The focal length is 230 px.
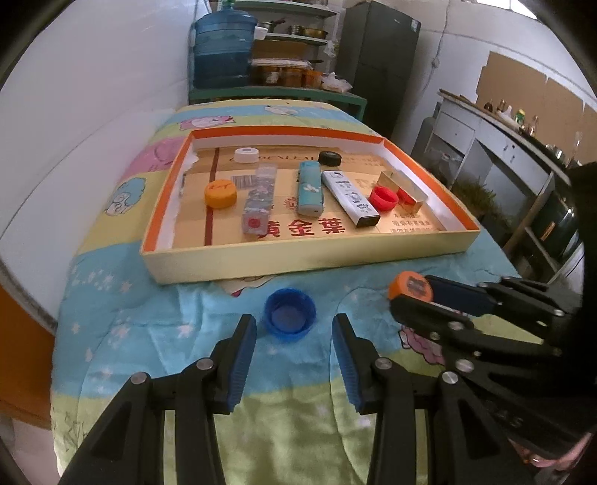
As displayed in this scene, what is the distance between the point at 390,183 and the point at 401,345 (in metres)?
0.18

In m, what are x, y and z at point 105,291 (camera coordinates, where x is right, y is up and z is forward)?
(-0.139, -0.022, 0.123)

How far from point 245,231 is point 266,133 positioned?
0.617 ft

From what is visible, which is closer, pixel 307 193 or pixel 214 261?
pixel 214 261

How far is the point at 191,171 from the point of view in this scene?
0.22 m

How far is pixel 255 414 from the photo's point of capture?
9.6 cm

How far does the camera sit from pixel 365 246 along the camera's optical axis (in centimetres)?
15.2

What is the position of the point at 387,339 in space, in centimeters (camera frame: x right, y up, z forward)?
(5.9, -5.1, 13.3)

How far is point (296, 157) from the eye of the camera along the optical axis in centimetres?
27.8

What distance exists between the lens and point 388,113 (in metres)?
1.77

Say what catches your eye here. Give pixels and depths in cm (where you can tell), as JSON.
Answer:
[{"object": "red cap", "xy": [384, 198], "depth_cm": 23.0}, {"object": "shallow orange-rimmed tray", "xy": [310, 262], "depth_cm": 15.2}, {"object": "blue cap", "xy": [290, 315], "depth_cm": 13.5}, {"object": "orange cap", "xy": [219, 192], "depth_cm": 18.5}, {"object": "water jug", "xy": [222, 56]}, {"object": "teal box", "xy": [310, 188], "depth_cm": 20.4}]

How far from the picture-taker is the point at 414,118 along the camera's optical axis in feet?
5.64

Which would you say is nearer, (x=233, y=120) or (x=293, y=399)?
(x=293, y=399)

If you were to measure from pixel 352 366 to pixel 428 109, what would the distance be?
2.39 m

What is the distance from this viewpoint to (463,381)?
0.199 ft

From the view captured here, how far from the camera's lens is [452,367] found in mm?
70

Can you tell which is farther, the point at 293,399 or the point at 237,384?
the point at 293,399

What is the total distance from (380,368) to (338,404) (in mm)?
51
